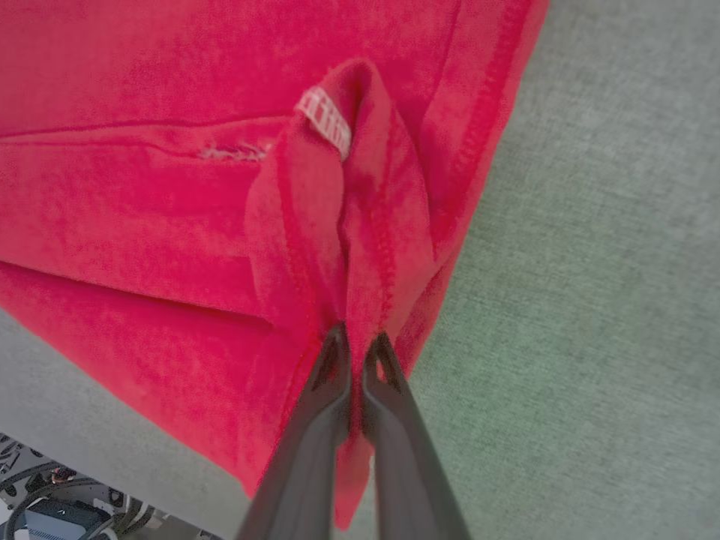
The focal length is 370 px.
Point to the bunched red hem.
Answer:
[355,337]

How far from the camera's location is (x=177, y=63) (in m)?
0.111

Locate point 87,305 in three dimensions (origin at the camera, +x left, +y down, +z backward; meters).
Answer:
(0.100, 0.013, -0.131)

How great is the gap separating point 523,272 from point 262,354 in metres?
0.084

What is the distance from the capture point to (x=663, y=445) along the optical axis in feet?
0.380

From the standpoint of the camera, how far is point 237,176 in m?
0.111

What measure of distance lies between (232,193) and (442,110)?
0.065 metres

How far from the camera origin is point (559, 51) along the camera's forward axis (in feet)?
0.316

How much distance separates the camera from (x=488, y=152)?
0.321 feet

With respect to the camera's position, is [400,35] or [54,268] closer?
[400,35]

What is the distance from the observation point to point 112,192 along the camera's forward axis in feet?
0.398

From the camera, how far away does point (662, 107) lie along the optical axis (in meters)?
0.096

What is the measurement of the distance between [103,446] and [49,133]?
5.28 inches

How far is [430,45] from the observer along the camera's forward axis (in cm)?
9.6

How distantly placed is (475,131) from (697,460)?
12.6 cm

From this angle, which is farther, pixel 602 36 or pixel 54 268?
pixel 54 268

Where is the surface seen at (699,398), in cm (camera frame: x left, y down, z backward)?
(-10.4, 3.9, -11.1)
